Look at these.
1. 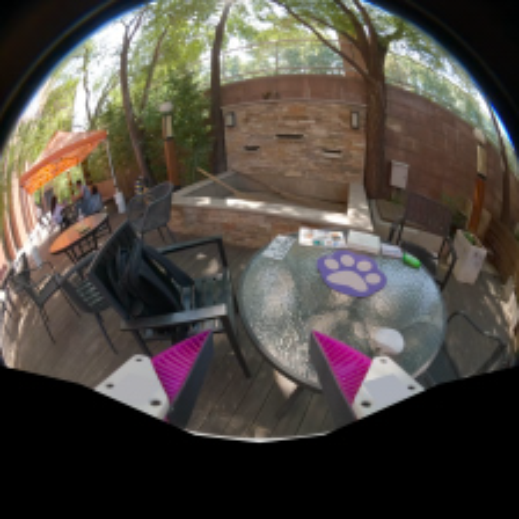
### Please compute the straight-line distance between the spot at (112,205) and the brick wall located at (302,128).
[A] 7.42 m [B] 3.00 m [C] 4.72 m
[C] 4.72 m

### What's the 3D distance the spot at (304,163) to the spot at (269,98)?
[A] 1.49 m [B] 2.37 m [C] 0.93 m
[A] 1.49 m

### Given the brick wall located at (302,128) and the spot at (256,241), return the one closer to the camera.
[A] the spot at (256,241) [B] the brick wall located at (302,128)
[A] the spot at (256,241)

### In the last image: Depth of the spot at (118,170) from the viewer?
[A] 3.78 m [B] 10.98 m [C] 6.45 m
[A] 3.78 m

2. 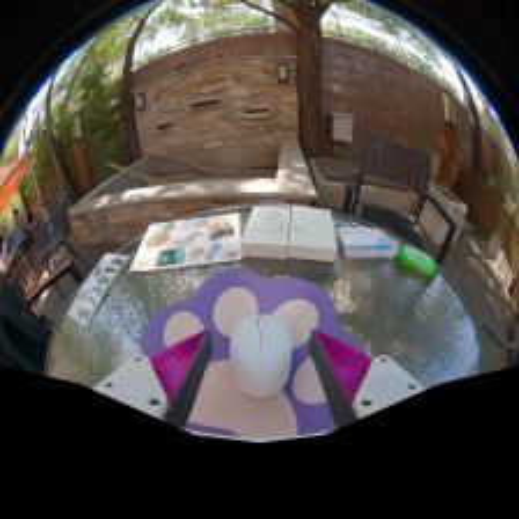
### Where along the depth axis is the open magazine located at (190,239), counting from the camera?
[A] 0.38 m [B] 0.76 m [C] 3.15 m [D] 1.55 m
[A] 0.38 m

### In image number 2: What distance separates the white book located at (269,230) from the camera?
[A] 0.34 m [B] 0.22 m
[A] 0.34 m

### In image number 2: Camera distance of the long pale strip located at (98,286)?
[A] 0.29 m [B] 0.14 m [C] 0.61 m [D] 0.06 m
[A] 0.29 m

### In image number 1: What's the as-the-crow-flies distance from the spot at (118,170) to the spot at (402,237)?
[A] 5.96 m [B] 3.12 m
[A] 5.96 m

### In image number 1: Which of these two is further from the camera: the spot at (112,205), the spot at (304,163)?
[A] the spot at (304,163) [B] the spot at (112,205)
[B] the spot at (112,205)

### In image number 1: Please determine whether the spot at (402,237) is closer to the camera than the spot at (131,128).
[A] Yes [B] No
[A] Yes

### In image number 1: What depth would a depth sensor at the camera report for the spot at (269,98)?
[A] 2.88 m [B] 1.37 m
[A] 2.88 m

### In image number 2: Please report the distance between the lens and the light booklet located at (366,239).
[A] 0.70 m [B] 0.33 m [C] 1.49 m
[B] 0.33 m

